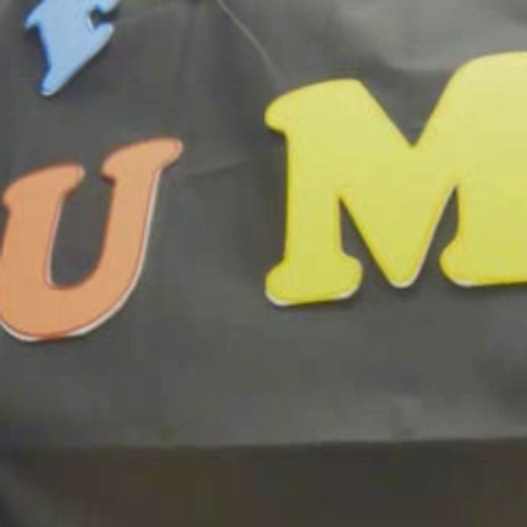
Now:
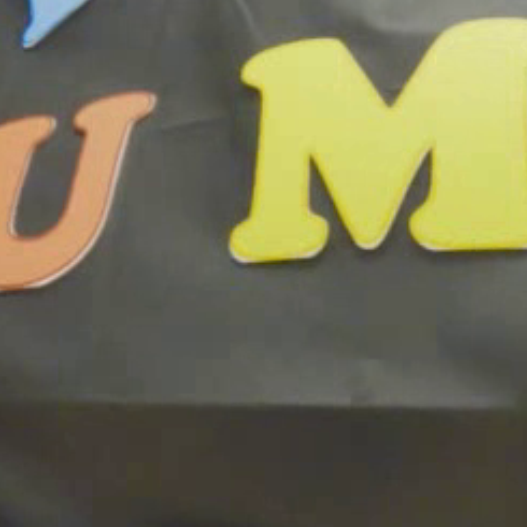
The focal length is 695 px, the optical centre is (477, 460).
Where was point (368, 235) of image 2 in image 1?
[401, 273]
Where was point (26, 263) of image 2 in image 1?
[66, 312]
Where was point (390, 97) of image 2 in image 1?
[412, 136]
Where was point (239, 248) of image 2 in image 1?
[275, 290]
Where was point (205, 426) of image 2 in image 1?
[253, 465]
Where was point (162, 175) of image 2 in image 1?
[194, 220]
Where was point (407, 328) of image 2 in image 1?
[444, 362]
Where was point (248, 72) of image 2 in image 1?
[271, 115]
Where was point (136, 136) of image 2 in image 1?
[165, 183]
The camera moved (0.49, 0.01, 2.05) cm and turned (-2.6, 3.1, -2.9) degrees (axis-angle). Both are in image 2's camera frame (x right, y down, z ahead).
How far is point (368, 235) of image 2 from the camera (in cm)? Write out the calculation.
Same point in image 1: (401, 273)
Lens distortion: too large to triangulate
Depth by eye ≈ 67.0 cm
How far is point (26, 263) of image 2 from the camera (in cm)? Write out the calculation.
Same point in image 1: (66, 312)
Lens distortion: too large to triangulate
Depth by eye ≈ 71.1 cm
